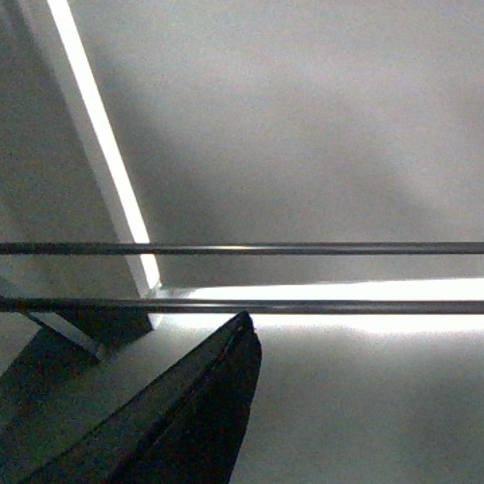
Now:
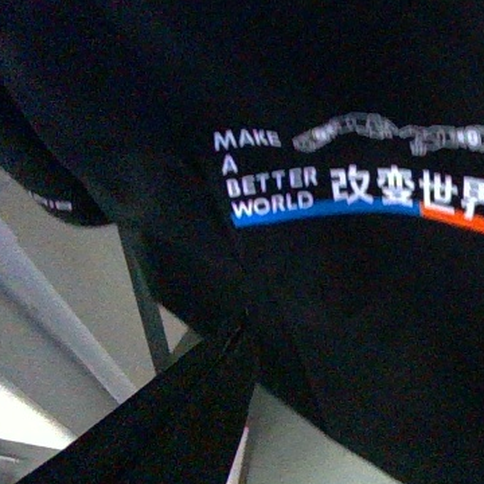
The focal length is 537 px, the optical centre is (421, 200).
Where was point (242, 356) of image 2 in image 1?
on the gripper
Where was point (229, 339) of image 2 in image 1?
on the gripper
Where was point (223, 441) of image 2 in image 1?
on the gripper
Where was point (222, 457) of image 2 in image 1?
on the gripper
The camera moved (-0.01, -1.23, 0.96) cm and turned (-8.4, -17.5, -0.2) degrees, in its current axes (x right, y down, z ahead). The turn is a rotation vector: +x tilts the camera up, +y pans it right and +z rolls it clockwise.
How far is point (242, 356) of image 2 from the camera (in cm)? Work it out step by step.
Match in image 1: it moves with the camera, so can't triangulate
Depth ~ 9.8 cm
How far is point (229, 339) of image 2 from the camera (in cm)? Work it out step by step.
Match in image 1: it moves with the camera, so can't triangulate
Depth ~ 9.3 cm
